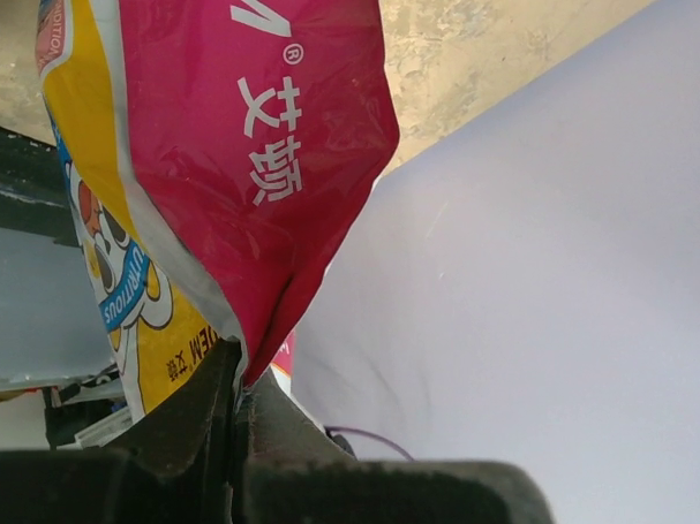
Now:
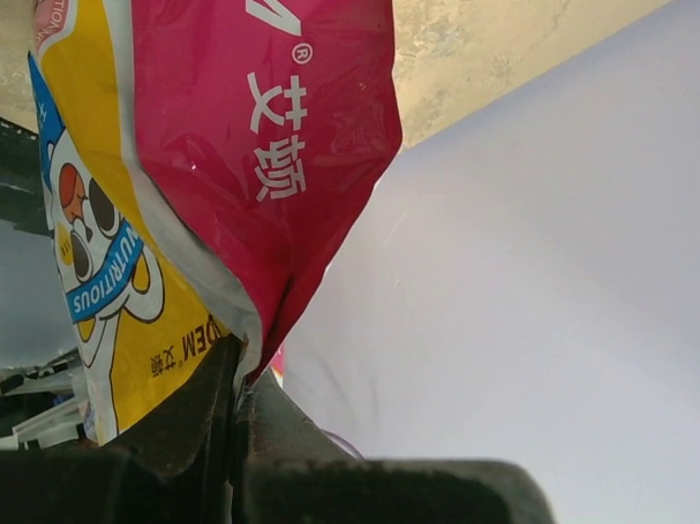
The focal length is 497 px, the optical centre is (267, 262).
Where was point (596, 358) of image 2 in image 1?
[665, 347]
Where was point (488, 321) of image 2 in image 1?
[541, 312]
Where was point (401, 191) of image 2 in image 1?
[440, 182]
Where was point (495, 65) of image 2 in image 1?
[531, 41]
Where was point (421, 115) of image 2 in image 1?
[455, 101]
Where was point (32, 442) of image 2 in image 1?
[94, 448]
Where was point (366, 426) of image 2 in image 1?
[416, 426]
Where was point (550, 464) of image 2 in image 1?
[619, 463]
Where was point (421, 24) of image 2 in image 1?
[444, 6]
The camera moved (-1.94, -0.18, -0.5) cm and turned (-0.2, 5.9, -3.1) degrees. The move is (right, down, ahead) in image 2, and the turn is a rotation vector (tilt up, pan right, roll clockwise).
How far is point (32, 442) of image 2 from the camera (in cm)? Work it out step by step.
In image 1: (94, 448)
Lens distortion: small
With the camera's turn undone = (94, 448) rotated by (0.2, -5.9, 3.1) degrees = (24, 443)
Shift in x = 24 - 32 = -8 px, too small to triangulate
Depth ~ 152.7 cm
